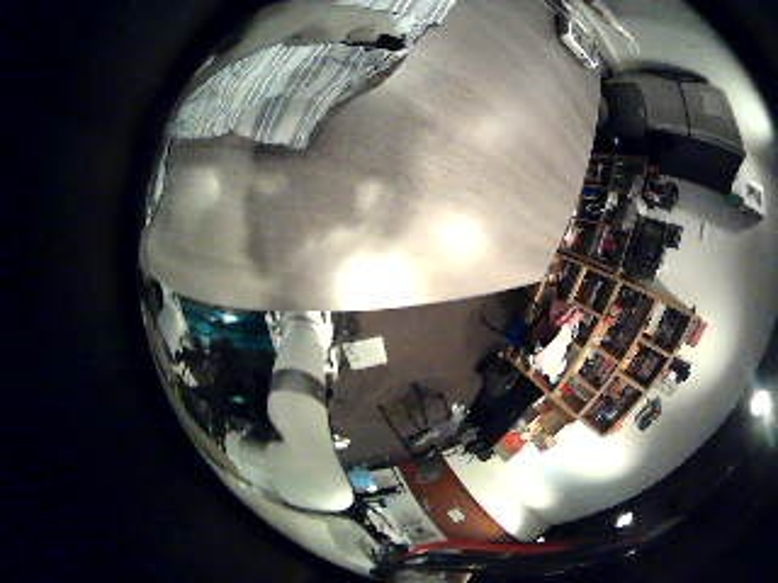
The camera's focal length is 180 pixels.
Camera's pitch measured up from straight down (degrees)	32
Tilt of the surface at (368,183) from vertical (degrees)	90
